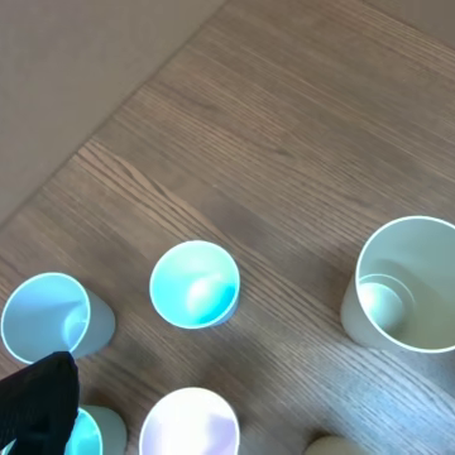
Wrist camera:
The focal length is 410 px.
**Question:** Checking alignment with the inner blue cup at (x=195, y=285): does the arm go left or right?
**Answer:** Left

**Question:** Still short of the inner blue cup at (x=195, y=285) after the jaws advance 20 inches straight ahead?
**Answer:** No

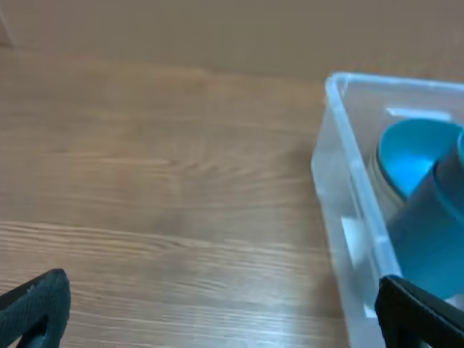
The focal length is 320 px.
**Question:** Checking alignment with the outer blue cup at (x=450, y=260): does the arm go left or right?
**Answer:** Right

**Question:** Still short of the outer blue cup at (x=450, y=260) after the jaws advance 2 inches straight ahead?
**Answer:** Yes

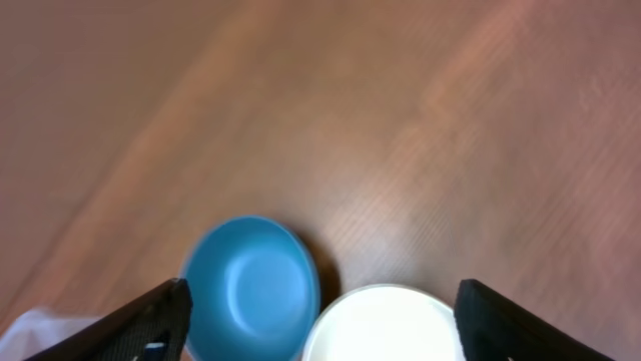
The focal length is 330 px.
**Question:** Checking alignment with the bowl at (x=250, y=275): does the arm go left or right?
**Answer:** Left

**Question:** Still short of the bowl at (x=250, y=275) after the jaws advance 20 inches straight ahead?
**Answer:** No

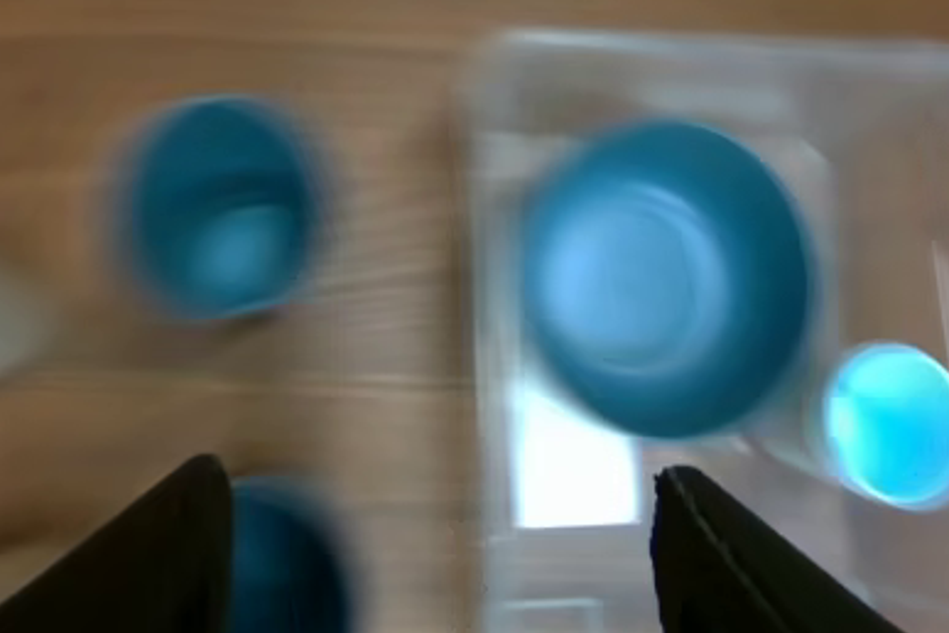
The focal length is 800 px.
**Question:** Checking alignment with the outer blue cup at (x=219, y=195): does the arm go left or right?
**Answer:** Left

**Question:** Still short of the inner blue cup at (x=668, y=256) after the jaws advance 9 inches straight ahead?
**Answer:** Yes

